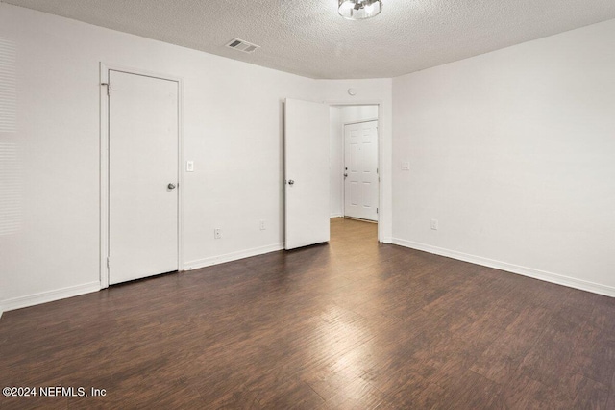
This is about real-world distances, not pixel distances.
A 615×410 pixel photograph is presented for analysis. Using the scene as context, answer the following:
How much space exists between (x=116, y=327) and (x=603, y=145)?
14.3 feet

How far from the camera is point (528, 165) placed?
3330 millimetres

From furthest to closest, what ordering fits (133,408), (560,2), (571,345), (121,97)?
(121,97), (560,2), (571,345), (133,408)

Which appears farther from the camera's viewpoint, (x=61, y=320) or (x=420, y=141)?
(x=420, y=141)

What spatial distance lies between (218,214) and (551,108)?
3734 mm

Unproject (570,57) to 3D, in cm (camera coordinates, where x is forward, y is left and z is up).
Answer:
(301, -252, 141)

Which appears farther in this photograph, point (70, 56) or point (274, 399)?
point (70, 56)

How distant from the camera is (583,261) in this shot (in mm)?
3000

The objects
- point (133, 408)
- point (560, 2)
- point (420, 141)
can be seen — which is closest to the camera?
point (133, 408)

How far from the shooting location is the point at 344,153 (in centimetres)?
723

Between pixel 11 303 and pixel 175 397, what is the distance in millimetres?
2039

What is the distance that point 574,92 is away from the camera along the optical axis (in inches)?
118

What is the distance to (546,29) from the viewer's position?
2.96 meters

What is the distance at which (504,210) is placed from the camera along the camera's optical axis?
3543 millimetres

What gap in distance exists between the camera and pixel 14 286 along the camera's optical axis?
2596 mm

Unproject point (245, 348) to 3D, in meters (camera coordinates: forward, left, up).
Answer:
(2.00, 0.40, -0.92)

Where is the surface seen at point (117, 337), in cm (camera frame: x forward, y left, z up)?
(214, 130, -90)

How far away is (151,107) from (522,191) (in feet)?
13.2

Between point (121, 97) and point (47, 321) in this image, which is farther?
point (121, 97)

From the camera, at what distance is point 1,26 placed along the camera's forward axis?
249 centimetres

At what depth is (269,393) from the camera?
160 centimetres

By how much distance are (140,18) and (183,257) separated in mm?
2355

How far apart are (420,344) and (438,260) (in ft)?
6.91
